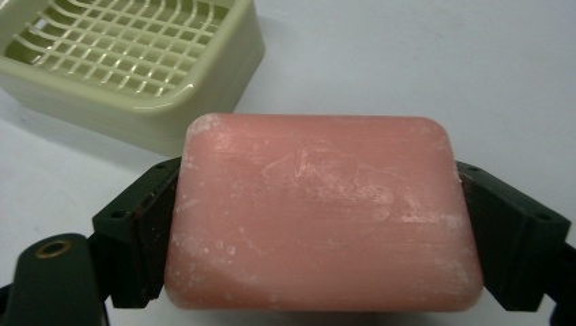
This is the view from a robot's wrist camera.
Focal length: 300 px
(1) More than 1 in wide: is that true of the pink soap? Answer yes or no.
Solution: Yes
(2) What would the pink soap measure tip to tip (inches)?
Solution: 2.8 in
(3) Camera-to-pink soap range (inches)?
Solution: 2.7 in
